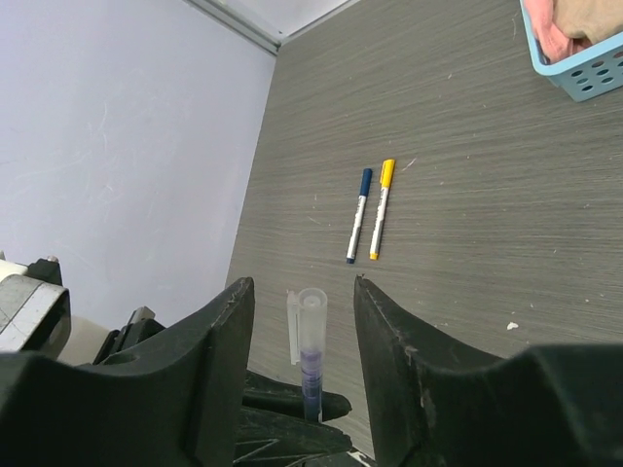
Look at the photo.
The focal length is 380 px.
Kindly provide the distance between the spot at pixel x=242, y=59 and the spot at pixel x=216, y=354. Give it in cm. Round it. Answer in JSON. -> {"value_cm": 91}
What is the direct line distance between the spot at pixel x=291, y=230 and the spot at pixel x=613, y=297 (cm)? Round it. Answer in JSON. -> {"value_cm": 47}
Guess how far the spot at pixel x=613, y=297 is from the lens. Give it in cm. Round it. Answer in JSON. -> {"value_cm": 32}
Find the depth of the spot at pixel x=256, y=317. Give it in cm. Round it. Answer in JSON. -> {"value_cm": 70}
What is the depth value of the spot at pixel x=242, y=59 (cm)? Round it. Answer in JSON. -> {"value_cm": 88}
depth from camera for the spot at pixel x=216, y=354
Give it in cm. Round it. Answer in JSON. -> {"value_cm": 9}
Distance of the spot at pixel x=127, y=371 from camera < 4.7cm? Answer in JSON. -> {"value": false}
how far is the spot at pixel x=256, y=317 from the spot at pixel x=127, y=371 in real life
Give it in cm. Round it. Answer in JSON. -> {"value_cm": 66}
